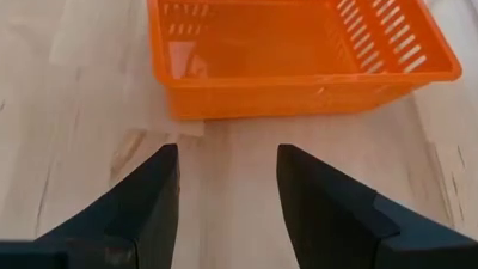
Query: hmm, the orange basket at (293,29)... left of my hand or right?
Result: Right
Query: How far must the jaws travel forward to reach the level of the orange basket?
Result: 16.8 centimetres
